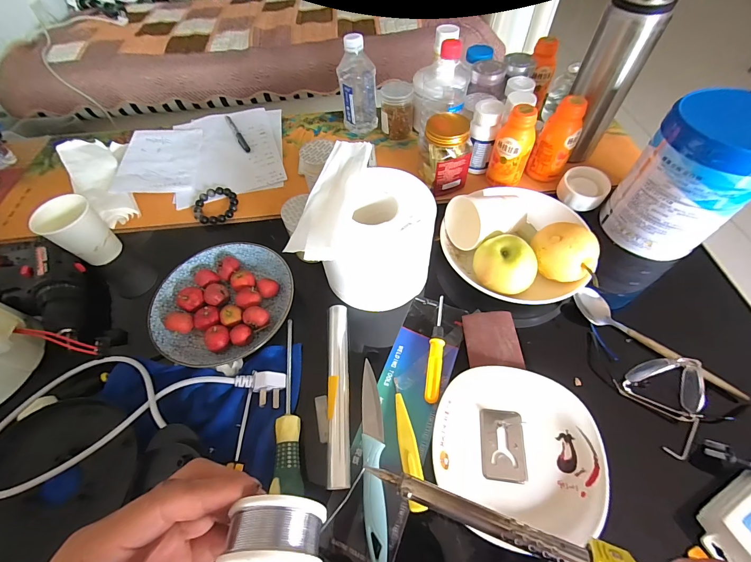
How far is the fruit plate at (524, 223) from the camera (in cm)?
44.1
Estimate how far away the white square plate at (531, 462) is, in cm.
34.2
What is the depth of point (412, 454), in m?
0.342
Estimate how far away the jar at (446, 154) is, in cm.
51.6
